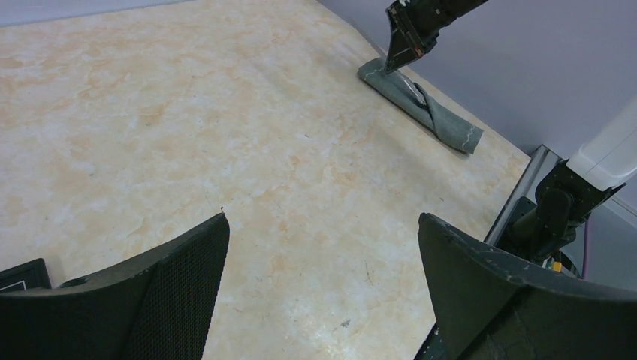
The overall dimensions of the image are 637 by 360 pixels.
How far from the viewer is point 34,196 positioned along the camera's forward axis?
0.34 meters

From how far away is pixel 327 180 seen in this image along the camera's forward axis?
46.8 cm

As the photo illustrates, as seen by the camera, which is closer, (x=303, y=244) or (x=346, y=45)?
(x=303, y=244)

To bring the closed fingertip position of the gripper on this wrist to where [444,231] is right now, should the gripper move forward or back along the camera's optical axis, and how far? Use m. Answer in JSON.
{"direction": "back", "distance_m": 0.031}

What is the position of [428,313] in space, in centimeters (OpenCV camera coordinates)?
(12.6, 16.1, 39.0)

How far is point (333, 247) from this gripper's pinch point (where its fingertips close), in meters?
0.27

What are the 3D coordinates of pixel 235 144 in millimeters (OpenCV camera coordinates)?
(-125, -51, 459)

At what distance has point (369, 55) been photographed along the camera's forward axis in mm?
728

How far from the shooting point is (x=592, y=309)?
5.2 centimetres

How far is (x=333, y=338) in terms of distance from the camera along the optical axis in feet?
1.11

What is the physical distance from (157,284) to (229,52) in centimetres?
57.8

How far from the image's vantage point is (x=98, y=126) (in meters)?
0.41

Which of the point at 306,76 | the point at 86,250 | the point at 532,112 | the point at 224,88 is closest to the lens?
the point at 86,250

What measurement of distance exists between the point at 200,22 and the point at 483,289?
2.232 feet

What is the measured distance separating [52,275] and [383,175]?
416 mm

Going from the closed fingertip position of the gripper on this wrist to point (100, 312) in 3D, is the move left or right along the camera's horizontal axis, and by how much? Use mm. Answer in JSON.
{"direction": "left", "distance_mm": 44}

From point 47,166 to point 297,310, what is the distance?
1.056 feet

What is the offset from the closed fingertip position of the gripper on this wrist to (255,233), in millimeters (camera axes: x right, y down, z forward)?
(-81, 44, 237)

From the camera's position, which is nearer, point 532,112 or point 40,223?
point 40,223

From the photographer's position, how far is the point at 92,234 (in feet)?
1.09

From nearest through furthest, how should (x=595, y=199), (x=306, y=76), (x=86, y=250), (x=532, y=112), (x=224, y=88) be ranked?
(x=86, y=250) → (x=595, y=199) → (x=224, y=88) → (x=306, y=76) → (x=532, y=112)

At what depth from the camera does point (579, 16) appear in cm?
57.0

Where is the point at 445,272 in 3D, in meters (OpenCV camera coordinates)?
(0.043, 0.033, 0.115)

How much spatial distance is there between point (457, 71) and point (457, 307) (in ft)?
2.47

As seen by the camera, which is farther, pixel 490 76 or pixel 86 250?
pixel 490 76

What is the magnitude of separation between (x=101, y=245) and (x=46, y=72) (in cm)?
28.5

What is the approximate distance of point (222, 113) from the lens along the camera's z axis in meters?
0.49
